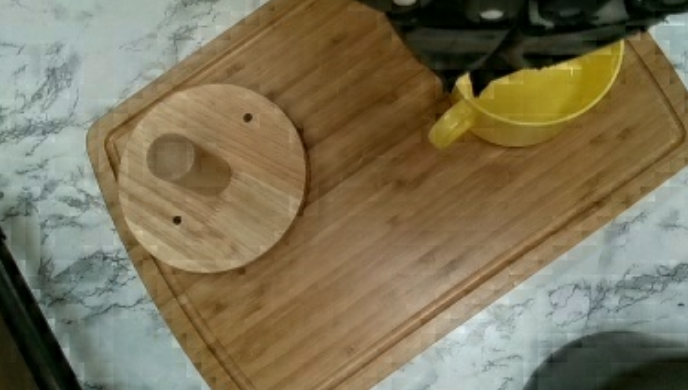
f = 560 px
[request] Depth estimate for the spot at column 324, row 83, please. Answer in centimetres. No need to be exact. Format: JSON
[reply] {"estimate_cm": 44}
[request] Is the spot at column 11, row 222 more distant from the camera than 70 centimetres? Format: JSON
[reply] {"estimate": false}
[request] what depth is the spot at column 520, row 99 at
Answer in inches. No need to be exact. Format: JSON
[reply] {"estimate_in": 16}
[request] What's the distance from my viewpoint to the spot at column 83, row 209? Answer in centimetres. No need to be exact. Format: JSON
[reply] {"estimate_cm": 47}
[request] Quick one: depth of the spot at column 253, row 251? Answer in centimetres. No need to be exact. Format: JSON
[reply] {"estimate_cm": 40}
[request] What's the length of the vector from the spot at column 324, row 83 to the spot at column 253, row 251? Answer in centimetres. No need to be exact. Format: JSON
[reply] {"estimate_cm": 14}
